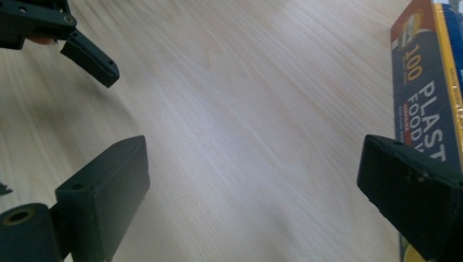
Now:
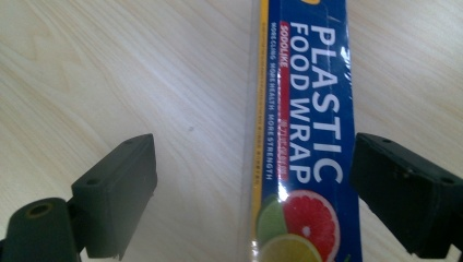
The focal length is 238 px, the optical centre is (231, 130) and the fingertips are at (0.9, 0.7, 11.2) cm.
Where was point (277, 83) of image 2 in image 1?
out of view
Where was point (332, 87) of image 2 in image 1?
out of view
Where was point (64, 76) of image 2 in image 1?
[232, 85]
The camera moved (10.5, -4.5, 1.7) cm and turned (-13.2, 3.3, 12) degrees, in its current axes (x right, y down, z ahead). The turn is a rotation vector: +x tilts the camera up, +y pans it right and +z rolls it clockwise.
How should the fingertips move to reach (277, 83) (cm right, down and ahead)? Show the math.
Same point in image 1: out of view, so can't triangulate
Depth by eye ≈ 11.9 cm
Right of the camera = (x - centre x) · depth / focal length = (277 - 231) · 11.9 / 238 = 2.3 cm
Down from the camera = (y - centre y) · depth / focal length = (83 - 130) · 11.9 / 238 = -2.4 cm
From the fingertips = (right, down, depth) - fingertips = (2.3, -2.4, 11.9) - (0.9, 0.7, 11.2) = (1.4, -3.1, 0.7) cm
Between the fingers? no
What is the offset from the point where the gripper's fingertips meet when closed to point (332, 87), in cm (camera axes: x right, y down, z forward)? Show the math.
Same point in image 1: out of view, so can't triangulate
Depth by eye ≈ 11.9 cm
Right of the camera = (x - centre x) · depth / focal length = (332 - 231) · 11.9 / 238 = 5.1 cm
Down from the camera = (y - centre y) · depth / focal length = (87 - 130) · 11.9 / 238 = -2.1 cm
From the fingertips = (right, down, depth) - fingertips = (5.1, -2.1, 11.9) - (0.9, 0.7, 11.2) = (4.2, -2.8, 0.7) cm
Between the fingers? no
